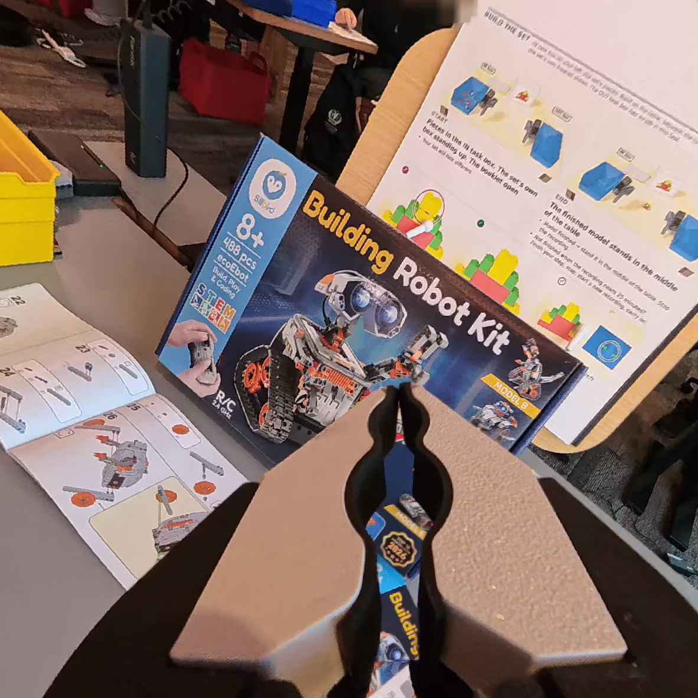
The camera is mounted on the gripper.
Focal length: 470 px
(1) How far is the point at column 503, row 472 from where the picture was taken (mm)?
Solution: 92
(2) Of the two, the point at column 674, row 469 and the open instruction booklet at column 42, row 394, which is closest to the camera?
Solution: open instruction booklet at column 42, row 394
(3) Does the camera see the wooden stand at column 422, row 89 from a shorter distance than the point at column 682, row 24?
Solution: no
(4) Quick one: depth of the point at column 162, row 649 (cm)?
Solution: 6.2
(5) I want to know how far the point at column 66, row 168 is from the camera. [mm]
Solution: 706
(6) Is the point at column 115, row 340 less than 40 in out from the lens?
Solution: yes
